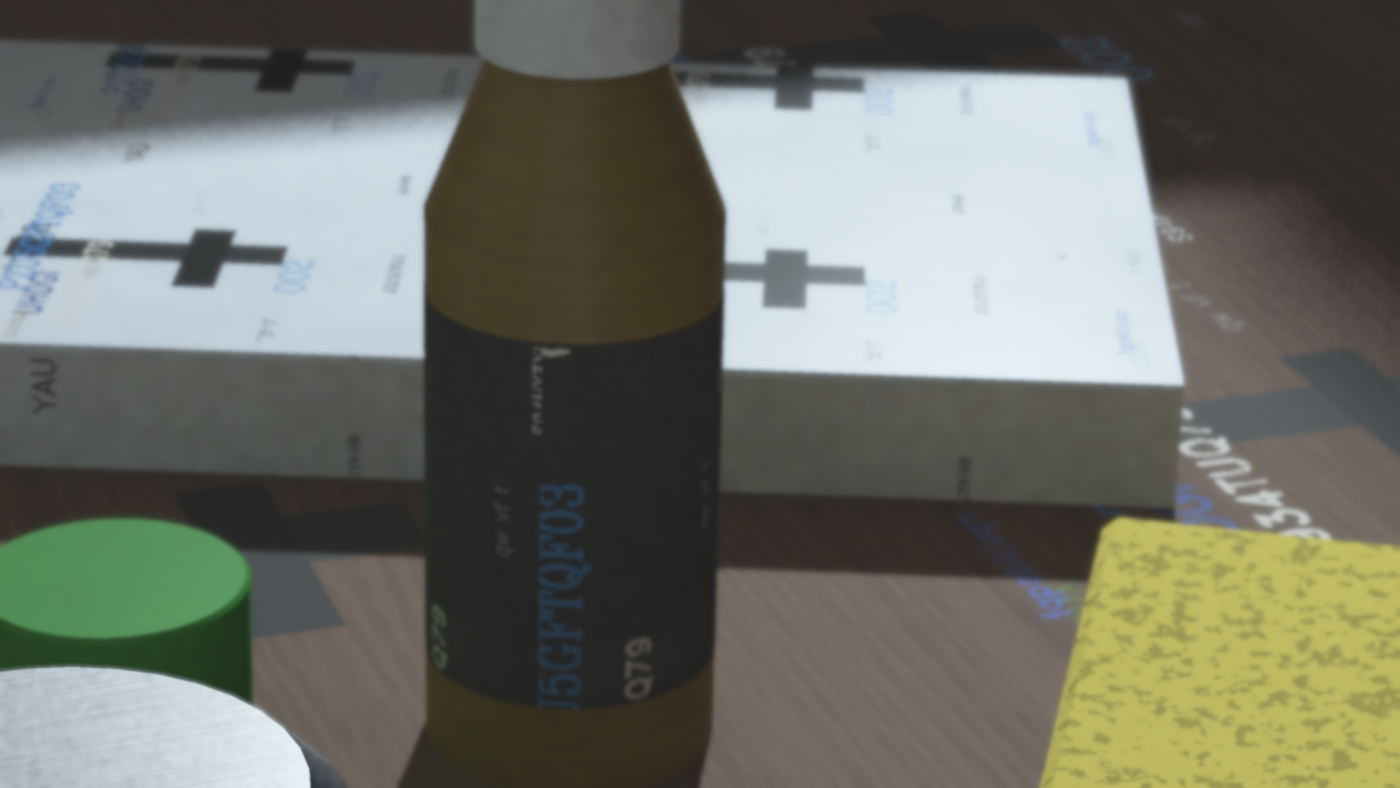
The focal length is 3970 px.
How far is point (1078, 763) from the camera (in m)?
0.541
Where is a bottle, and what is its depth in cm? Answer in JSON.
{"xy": [572, 405], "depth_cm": 58.2}
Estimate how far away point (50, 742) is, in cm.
34.3
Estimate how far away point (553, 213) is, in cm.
57.3
